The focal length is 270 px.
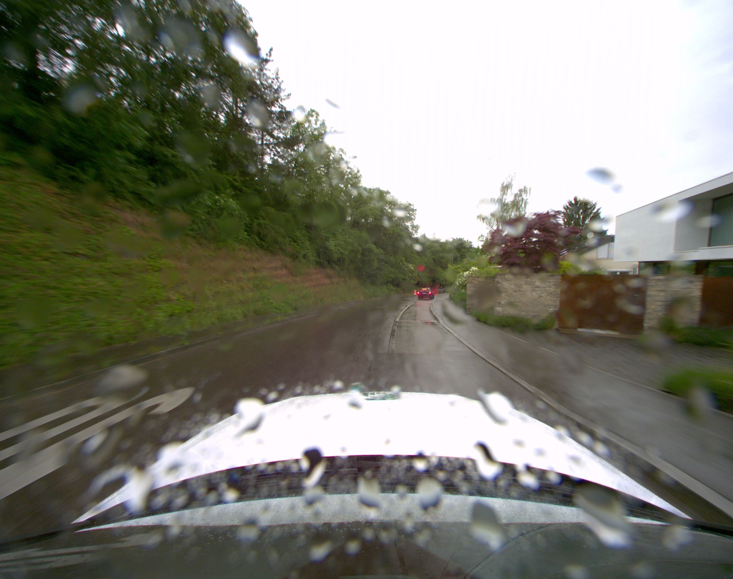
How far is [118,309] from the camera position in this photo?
714 centimetres

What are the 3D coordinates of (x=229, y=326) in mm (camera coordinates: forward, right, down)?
(9808, -5084, 1383)

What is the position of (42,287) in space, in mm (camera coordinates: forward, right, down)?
(5813, -6981, -6)

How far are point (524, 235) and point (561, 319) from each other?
3425 millimetres

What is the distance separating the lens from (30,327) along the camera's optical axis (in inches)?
209

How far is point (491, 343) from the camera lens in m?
7.15

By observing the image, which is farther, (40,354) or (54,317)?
(54,317)

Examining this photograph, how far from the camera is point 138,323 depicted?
7.36m

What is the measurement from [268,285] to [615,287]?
1582cm

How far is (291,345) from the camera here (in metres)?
7.41

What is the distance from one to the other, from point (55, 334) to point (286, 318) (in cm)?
774

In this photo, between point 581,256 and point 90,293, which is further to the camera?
point 581,256

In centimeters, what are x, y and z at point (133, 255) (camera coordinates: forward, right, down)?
(858, -745, -100)

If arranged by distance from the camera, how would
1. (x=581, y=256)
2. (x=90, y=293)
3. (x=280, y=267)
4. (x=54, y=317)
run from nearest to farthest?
1. (x=54, y=317)
2. (x=90, y=293)
3. (x=280, y=267)
4. (x=581, y=256)

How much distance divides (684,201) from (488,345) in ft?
54.0

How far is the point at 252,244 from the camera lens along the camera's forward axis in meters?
16.7

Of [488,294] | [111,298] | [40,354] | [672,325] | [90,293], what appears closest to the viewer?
[40,354]

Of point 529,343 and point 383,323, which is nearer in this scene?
point 529,343

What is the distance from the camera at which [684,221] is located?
1447cm

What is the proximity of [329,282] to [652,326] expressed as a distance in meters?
21.3

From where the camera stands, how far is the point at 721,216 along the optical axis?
45.6ft

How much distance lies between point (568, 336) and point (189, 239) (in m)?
14.3

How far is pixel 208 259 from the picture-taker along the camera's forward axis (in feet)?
39.4
